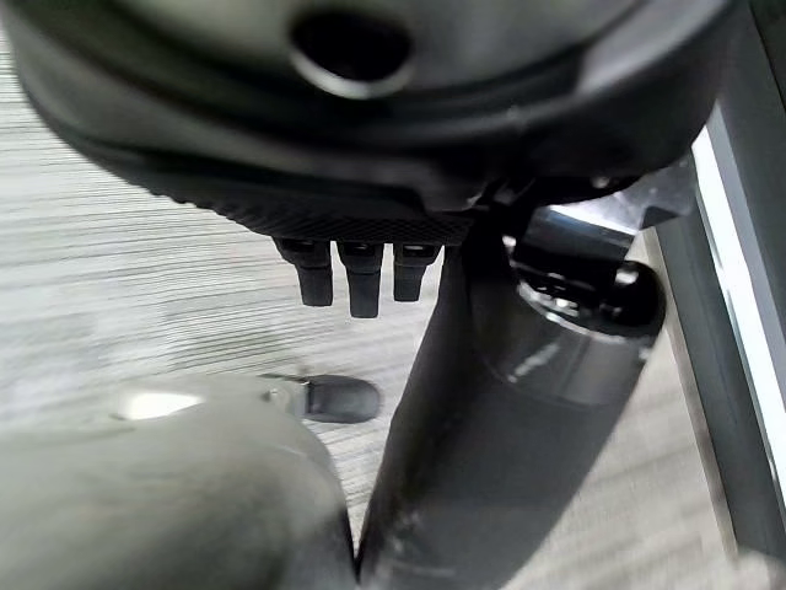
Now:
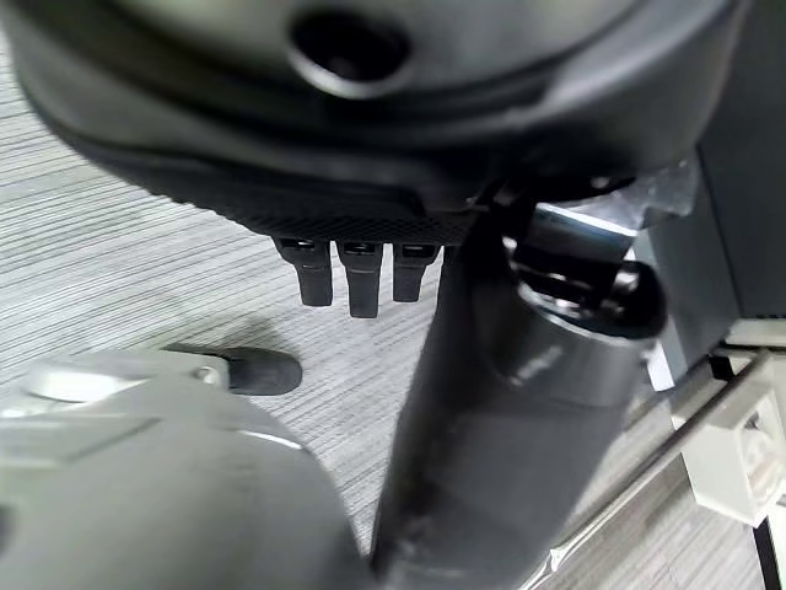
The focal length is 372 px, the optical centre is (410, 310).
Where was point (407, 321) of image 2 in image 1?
hidden
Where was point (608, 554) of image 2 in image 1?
out of view
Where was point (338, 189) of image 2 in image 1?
on the gripper
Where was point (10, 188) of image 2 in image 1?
[245, 278]
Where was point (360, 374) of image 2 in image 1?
hidden
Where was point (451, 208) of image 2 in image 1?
on the gripper
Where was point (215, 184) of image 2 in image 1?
on the gripper
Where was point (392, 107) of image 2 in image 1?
on the gripper
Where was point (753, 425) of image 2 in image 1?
out of view
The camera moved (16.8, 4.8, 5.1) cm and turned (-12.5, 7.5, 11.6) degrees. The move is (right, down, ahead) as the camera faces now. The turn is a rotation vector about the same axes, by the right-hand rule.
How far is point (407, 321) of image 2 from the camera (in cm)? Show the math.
Match in image 1: hidden, so can't triangulate
Estimated depth ≈ 69.6 cm
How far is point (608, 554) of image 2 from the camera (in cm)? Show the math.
Match in image 1: out of view, so can't triangulate
Estimated depth ≈ 89.2 cm
